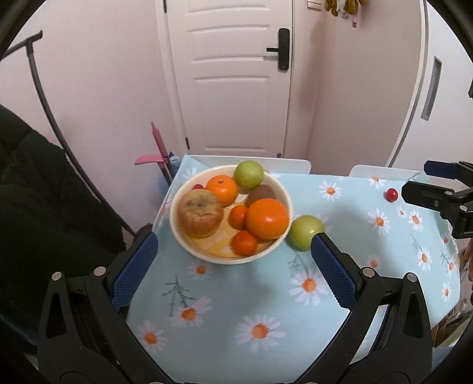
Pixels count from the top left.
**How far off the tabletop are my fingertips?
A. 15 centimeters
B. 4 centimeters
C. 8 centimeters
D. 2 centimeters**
A.

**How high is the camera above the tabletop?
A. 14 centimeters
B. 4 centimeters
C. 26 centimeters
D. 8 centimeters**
C.

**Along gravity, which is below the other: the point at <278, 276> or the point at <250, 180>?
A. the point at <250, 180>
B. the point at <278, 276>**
B.

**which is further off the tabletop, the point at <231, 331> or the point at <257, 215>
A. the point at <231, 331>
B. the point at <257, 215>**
B.

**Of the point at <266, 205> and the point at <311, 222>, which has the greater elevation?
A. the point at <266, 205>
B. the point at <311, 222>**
A.

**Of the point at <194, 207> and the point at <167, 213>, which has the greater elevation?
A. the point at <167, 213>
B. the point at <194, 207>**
B.

